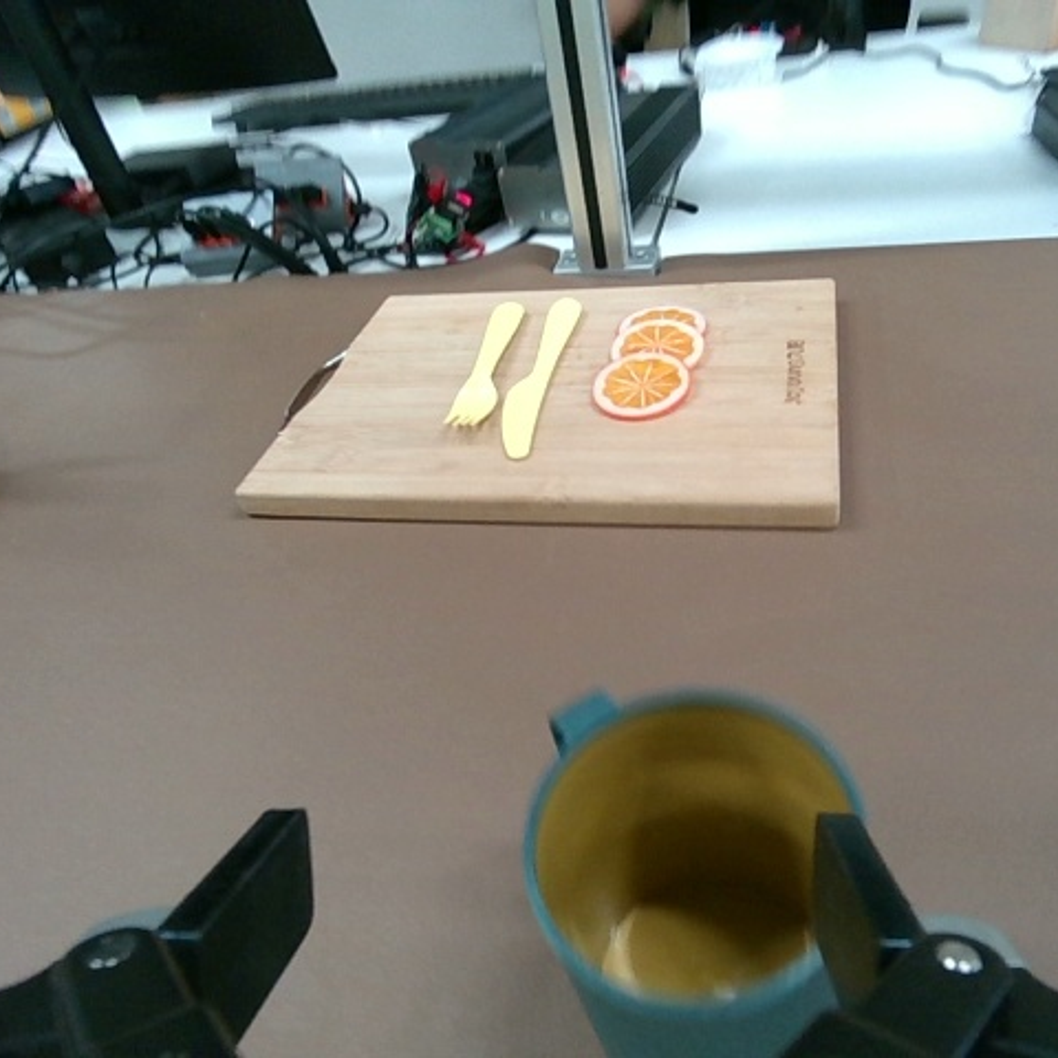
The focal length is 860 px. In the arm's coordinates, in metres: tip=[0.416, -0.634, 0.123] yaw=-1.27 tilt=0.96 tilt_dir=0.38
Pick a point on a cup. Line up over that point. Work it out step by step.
Cup: at (679, 803)
Where the gripper would land: (590, 948)
Offset right in the image ≈ 0.020 m
Offset up in the image ≈ 0.061 m
Image right, in the arm's axes = (cos(yaw), sin(yaw)) = (cos(-1.27), sin(-1.27)) = (0.296, -0.955)
Image up, in the arm's axes = (-sin(yaw), cos(yaw)) = (0.955, 0.296)
Move = offset right × image right + offset up × image up = 0.020 × (0.296, -0.955) + 0.061 × (0.955, 0.296) = (0.064, -0.001) m
New position = tip + move = (0.416, -0.634) + (0.064, -0.001) = (0.480, -0.635) m
Distance to move = √(0.064² + (-0.001)²) = 0.064 m
Lined up before moving (within 0.02 m)? 0.064 ≥ 0.02, so no
